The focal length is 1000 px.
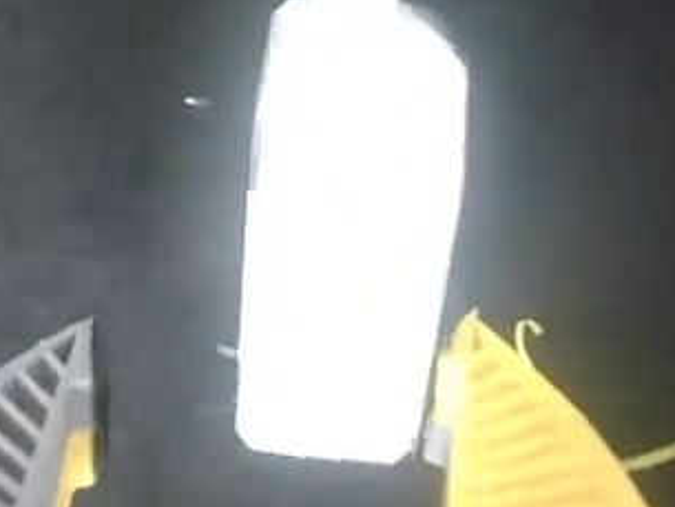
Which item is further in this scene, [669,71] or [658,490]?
[658,490]

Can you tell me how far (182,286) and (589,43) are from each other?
0.202 ft

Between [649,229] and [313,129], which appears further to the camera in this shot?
[649,229]

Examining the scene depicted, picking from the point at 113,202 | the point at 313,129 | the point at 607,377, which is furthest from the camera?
the point at 607,377

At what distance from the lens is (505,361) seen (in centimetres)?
11.9

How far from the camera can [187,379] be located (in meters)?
0.143

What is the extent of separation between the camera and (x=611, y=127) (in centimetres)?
13.7

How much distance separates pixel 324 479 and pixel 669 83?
0.240 feet

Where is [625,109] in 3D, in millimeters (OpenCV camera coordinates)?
(37, -19, 136)

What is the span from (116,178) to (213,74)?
0.019m

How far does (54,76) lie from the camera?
0.123m

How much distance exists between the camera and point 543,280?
0.144m

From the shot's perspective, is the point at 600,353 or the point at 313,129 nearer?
the point at 313,129

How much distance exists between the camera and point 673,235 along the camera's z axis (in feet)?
0.473

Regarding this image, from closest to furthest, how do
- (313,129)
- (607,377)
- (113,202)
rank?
1. (313,129)
2. (113,202)
3. (607,377)

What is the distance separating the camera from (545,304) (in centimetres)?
14.6

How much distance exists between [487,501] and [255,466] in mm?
58

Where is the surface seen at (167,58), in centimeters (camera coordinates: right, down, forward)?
(-2.1, -2.5, 12.5)

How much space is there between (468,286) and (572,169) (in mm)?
21

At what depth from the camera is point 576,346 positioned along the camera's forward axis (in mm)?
149

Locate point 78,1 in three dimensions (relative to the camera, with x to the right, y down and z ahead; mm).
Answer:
(-32, -31, 120)

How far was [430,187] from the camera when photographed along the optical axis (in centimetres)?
11.2
